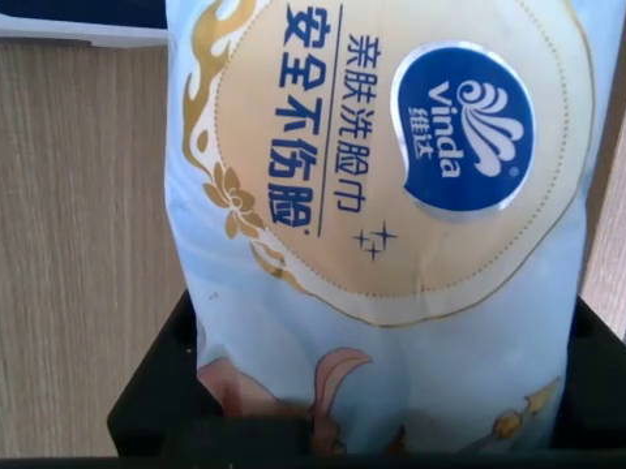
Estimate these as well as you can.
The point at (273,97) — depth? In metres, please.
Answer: 0.062 m
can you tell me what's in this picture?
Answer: a light blue vinda pack with chinese writing and gold decorations is seen up close over a wood-grain surface, with dark gripper parts near the bottom.
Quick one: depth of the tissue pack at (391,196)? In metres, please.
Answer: 0.063 m
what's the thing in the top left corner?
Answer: it's a dark object with a white edge, but only a bit of it is showing so i can't tell exactly what it is.
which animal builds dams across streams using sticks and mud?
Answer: beavers do that.
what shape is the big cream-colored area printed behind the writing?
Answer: it's rounded, like a big circle or oval that's cut off at the top.
